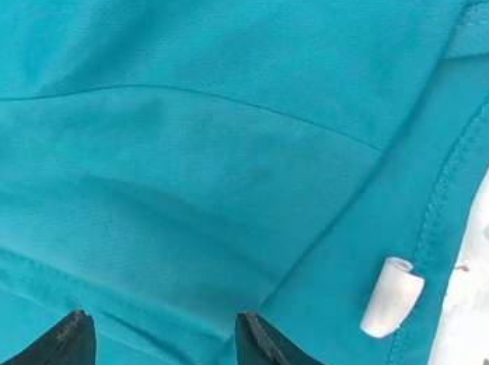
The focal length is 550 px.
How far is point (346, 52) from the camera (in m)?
0.168
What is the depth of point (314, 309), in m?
0.200
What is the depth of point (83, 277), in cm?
21.3
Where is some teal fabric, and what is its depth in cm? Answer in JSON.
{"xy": [164, 123], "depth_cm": 18.8}
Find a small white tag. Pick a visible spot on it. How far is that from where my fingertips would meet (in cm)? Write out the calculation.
Where the fingertips would meet: at (162, 323), depth: about 14.9 cm
Small white tag: at (398, 287), depth: about 18.0 cm
Forward = object depth - fingertip depth = 18.0 - 14.9 = 3.1 cm
Right of the fingertips: about 7.7 cm
Down from the fingertips: about -0.8 cm
Total distance = sqrt(forward^2 + right^2 + down^2) = sqrt(3.1^2 + 7.7^2 + (-0.8)^2) = 8.3 cm
